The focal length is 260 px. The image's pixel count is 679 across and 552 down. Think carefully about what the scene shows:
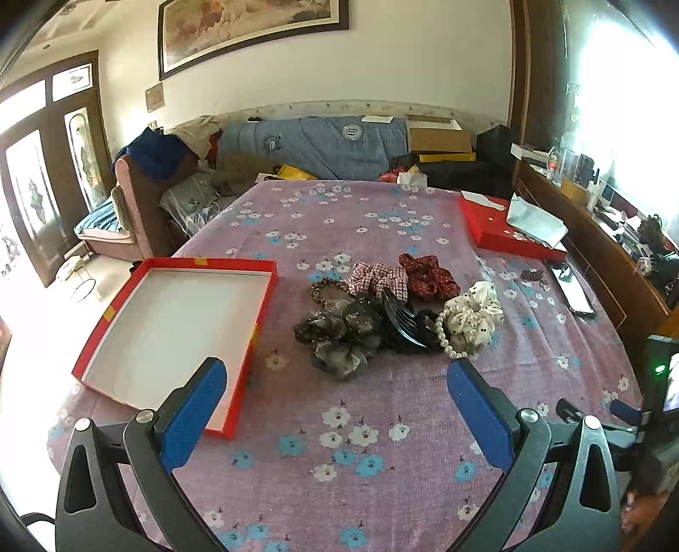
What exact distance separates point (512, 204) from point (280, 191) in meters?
0.626

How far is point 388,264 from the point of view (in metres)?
0.429

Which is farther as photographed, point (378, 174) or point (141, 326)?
point (378, 174)

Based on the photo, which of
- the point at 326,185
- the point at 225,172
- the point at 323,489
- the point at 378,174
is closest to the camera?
the point at 323,489

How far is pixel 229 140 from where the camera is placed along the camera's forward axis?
168.7cm

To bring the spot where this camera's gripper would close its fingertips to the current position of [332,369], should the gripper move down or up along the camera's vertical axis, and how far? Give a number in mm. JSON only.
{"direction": "down", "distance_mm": 53}

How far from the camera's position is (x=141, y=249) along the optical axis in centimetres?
160.6

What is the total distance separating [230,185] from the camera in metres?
1.630

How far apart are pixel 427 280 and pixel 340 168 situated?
4.659 feet

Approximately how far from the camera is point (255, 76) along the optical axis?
1535 millimetres

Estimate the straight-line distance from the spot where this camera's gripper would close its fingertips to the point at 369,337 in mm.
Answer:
148

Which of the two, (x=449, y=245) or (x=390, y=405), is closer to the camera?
(x=390, y=405)

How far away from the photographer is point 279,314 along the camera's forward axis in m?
0.346

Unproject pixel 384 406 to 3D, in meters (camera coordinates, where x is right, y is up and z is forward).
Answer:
(0.048, -0.127, 0.247)

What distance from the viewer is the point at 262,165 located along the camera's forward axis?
1660mm

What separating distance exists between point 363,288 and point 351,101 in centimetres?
179.5

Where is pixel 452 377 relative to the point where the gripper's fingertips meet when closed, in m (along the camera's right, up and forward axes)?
(0.049, -0.005, -0.032)

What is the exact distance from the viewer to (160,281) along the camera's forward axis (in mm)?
380

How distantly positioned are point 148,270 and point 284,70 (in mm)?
1943

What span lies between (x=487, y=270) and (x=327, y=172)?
4.663 ft

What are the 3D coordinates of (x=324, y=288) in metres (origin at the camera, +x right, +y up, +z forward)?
(-0.021, -0.008, 0.384)

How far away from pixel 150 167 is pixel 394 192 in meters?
1.619

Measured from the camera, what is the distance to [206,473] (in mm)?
180

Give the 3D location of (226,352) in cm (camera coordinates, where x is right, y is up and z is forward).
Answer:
(-13.5, -8.3, 28.9)

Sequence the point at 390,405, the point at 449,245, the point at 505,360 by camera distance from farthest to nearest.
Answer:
the point at 449,245 > the point at 505,360 > the point at 390,405

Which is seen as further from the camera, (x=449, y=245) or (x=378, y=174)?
(x=378, y=174)

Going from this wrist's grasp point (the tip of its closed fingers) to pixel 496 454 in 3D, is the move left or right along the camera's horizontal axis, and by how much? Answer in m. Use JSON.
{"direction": "right", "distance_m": 0.050}
